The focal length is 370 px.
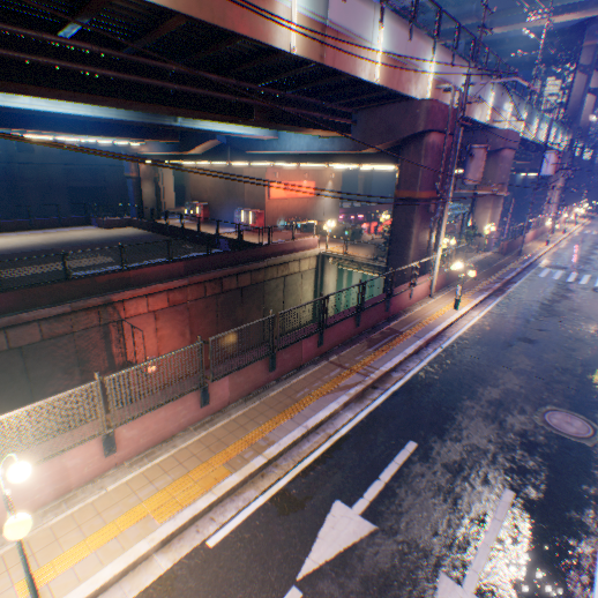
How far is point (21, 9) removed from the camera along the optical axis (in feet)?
28.4

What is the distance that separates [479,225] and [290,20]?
2489cm

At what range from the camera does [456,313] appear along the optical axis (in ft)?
56.4

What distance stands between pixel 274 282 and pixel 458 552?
20686mm

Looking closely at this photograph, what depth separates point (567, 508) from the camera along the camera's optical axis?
751cm

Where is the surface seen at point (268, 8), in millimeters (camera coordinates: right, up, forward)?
(-862, 8080, 10348)

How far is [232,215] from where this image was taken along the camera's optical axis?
1495 inches

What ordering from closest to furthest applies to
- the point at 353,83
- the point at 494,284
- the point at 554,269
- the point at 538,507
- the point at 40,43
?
the point at 538,507, the point at 40,43, the point at 353,83, the point at 494,284, the point at 554,269

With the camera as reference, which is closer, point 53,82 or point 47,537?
point 47,537

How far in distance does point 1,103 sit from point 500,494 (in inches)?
760

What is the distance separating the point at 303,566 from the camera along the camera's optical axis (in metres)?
6.11

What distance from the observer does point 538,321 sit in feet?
56.6

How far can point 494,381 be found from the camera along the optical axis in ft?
39.5

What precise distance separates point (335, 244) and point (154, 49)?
21499 millimetres

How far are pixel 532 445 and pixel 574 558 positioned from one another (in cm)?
303

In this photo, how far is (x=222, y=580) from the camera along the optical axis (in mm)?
5825

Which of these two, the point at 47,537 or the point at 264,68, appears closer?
the point at 47,537

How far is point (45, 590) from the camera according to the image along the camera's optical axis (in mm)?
5331

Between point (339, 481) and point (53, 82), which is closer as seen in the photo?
point (339, 481)

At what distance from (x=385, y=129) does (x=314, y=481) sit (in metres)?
17.2

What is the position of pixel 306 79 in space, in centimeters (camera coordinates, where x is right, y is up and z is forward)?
(29, 890, 1508)

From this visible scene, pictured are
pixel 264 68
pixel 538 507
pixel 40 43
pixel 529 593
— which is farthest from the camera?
pixel 264 68

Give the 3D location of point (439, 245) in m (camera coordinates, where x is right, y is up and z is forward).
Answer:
(6.77, 2.59, 18.14)
